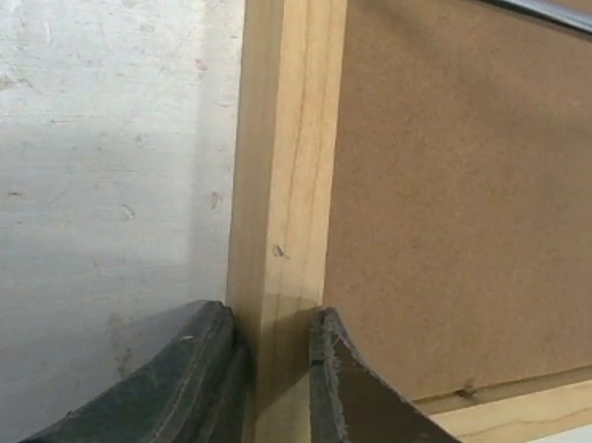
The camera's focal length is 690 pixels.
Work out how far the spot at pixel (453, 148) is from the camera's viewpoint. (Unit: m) It's about 0.171 m away.
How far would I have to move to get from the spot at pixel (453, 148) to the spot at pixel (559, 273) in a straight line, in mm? Straight line: 59 mm.
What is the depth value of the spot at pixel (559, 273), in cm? Depth: 20.2 cm.
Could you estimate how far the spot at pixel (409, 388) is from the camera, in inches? 6.9 in, roughly.
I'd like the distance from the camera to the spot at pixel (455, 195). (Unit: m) The camera is 0.174 m from the spot at pixel (455, 195).
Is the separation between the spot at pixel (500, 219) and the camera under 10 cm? no
